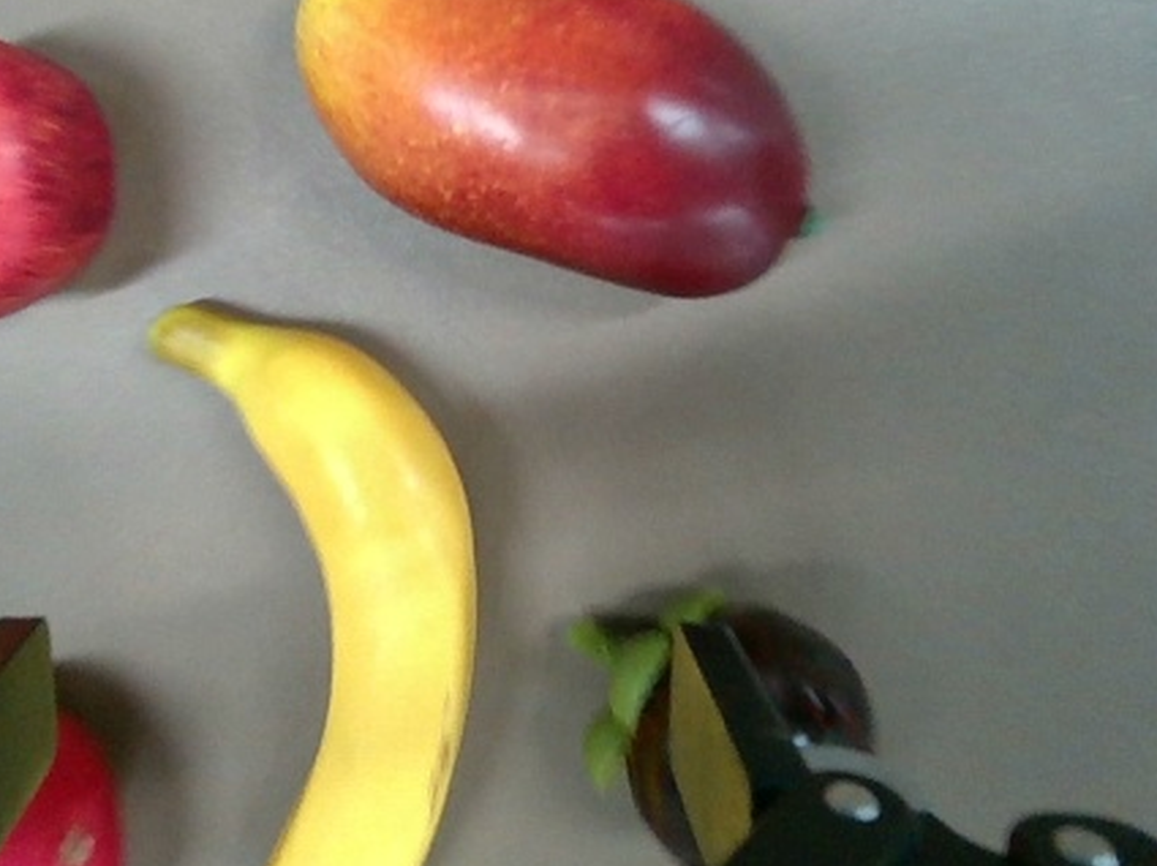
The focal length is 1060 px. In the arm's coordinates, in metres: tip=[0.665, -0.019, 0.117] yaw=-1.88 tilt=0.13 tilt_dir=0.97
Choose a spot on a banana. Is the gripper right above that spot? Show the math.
Banana: at (349, 442)
Where the gripper would land: (428, 528)
Gap right in the picture: about -0.018 m
Gap up in the picture: about 0.020 m
Picture right, in the arm's axes = (cos(yaw), sin(yaw)) = (cos(-1.88), sin(-1.88)) = (-0.304, -0.953)
Picture up, in the arm's axes = (-sin(yaw), cos(yaw)) = (0.953, -0.304)
Move = gap right * picture right + gap up * picture up = -0.018 * (-0.304, -0.953) + 0.020 * (0.953, -0.304) = (0.025, 0.011) m
Goal = tip + move = (0.665, -0.019) + (0.025, 0.011) = (0.690, -0.008) m
Distance to move = sqrt(0.025^2 + 0.011^2) = 0.027 m
Lined up (within 0.02 m)? 0.027 >= 0.02, so no
